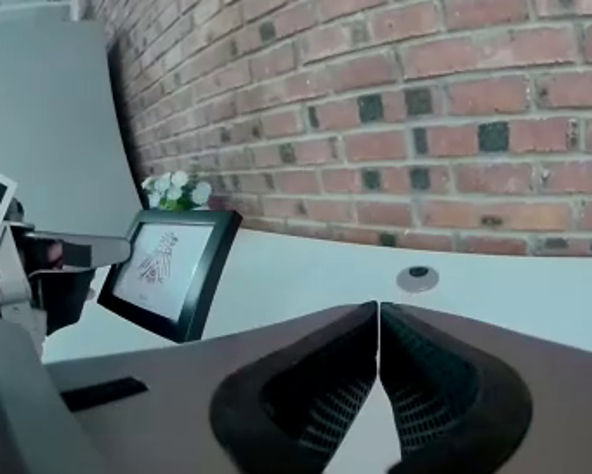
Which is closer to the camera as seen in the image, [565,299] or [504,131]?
[565,299]

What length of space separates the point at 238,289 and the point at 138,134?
2.834 ft

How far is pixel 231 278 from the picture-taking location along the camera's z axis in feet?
1.57

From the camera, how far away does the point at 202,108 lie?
2.026 ft

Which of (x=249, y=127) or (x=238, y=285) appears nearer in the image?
(x=238, y=285)

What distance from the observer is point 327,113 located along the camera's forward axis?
0.40m

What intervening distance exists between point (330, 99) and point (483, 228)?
0.32m

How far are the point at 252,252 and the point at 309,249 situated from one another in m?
0.12

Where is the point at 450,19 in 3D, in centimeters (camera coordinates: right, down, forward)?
(17.7, -27.0, 21.6)

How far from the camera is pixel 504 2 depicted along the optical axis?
0.533 feet

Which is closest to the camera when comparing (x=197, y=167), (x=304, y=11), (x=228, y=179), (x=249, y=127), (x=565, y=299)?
(x=565, y=299)

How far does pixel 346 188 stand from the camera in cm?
45.3

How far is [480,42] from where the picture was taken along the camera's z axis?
20.8 centimetres

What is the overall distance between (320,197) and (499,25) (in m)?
0.41

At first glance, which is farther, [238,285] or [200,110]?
[200,110]

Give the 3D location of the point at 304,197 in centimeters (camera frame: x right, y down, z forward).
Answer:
(1.6, -7.9, 52.7)

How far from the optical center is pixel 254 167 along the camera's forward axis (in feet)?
1.92

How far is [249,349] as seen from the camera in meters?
0.09

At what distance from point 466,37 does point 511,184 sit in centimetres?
21.2

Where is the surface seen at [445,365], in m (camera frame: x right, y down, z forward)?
(0.042, 0.042, 0.071)

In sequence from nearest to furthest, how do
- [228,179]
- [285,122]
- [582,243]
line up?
[582,243] < [285,122] < [228,179]

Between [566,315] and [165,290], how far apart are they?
39.3 cm

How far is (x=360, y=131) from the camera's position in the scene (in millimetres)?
381
